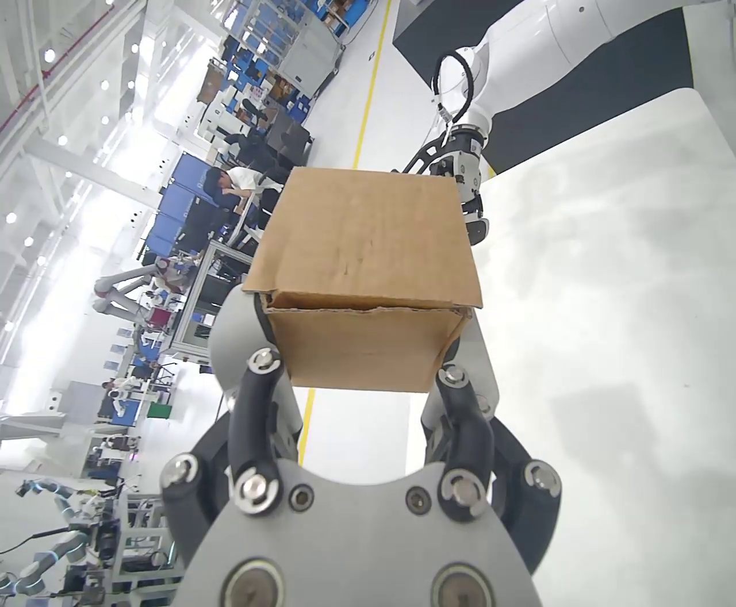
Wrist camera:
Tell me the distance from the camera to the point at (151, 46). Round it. 5.8 m
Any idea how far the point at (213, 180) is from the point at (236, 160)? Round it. 1.2 m
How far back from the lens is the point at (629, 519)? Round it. 0.3 m
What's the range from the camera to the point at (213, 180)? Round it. 3.1 m
